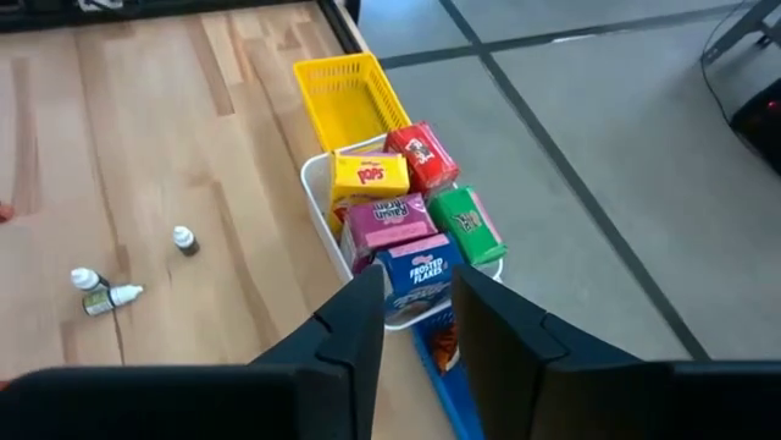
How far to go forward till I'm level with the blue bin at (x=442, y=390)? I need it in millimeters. ~203 millimeters
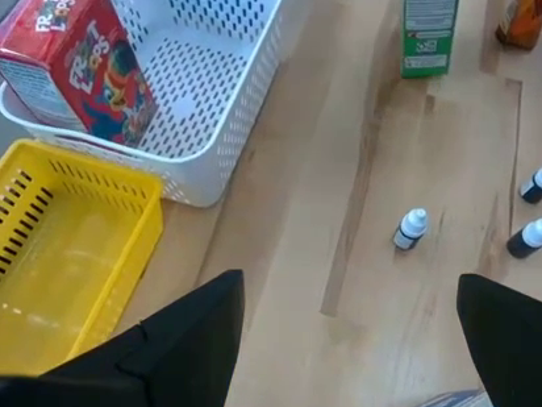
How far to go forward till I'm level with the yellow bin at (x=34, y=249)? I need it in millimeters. ~188 millimeters
